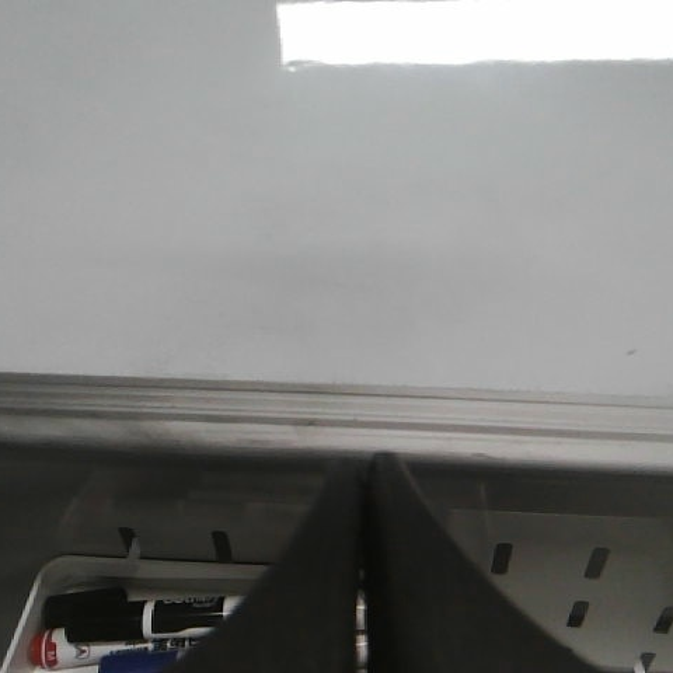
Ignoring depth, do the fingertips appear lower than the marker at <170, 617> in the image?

No.

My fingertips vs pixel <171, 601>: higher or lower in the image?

In the image, the fingertips appear higher than pixel <171, 601>.

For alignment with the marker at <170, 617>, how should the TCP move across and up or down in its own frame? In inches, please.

It's 3.3 inches to the left and 5.9 inches down.

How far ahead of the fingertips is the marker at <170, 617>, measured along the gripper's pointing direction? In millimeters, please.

132 millimeters from the fingertips.

